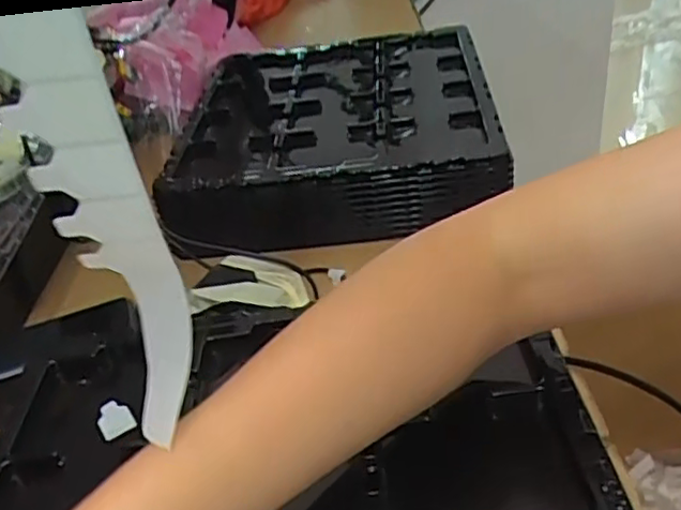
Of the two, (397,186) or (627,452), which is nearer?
(397,186)

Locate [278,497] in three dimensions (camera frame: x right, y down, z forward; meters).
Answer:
(-0.027, 0.105, 0.292)

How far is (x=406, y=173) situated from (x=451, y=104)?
21.5cm

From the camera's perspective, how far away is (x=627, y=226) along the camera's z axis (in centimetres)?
28.7

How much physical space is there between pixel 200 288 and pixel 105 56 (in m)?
0.428

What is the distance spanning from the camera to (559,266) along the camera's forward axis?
0.992 ft

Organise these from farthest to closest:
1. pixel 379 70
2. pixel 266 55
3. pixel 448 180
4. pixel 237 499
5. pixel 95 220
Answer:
1. pixel 266 55
2. pixel 379 70
3. pixel 448 180
4. pixel 237 499
5. pixel 95 220

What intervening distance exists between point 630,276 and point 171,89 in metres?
0.639

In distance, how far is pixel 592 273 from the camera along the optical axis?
11.81 inches

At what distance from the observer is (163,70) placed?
0.808 m

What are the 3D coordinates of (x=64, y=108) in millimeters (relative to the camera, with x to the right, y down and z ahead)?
(-72, -38, 175)

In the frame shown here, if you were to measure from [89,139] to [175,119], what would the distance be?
26.29 inches

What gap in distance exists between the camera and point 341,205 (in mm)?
641

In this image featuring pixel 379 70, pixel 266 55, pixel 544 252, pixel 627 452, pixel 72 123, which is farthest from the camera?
pixel 627 452

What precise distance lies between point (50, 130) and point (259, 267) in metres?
0.380

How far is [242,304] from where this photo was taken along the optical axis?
52.5 centimetres

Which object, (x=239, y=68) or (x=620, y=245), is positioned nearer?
(x=620, y=245)

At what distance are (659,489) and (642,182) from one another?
98.5 centimetres

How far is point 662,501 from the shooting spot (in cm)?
107.3

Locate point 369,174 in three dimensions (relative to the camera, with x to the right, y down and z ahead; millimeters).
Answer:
(27, -74, 615)

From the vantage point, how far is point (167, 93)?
0.811 meters

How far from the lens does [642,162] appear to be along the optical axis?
291 mm

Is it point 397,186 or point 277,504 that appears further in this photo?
point 397,186
